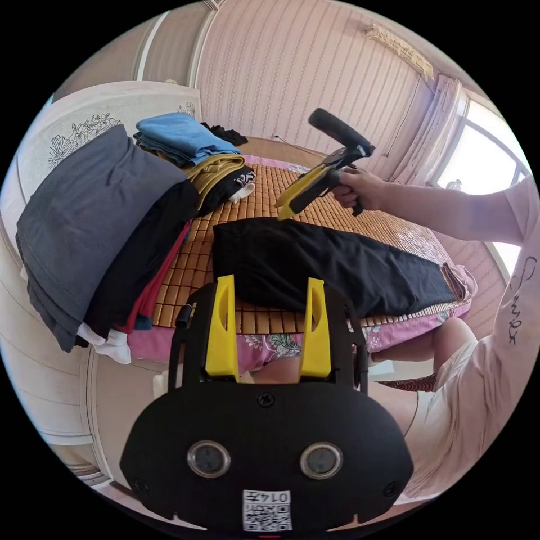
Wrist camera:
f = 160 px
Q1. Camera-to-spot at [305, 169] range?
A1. The depth is 90.7 cm.

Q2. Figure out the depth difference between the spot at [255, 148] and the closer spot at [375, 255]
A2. by 58.6 cm

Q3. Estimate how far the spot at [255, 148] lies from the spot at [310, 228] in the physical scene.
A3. Around 110.4 cm.

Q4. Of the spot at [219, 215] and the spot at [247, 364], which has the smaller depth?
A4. The spot at [247, 364] is nearer.

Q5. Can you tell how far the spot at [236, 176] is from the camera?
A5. It's 40.4 cm away.

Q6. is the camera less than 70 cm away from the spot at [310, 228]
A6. Yes.

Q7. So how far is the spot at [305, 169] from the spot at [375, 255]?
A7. Somewhere around 80.8 cm.

